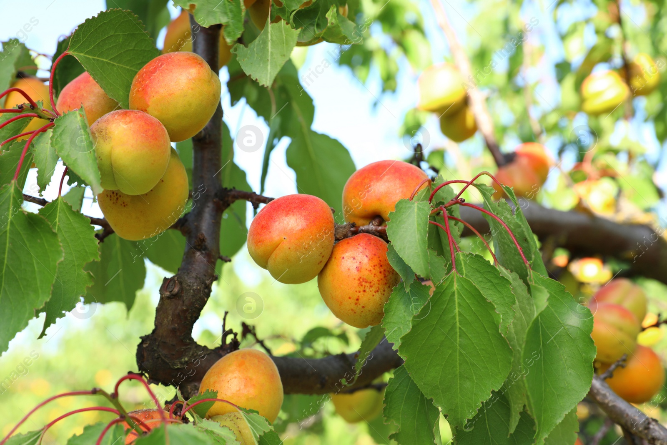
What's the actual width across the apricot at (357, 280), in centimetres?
4.1 centimetres
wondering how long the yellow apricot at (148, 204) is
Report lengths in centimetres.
4.8 centimetres
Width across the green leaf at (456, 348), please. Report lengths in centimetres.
5.2 centimetres
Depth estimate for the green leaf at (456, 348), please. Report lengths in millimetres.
332 millimetres
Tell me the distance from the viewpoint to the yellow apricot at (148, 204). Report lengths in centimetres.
37.7 centimetres
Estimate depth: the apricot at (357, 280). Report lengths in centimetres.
36.4 centimetres
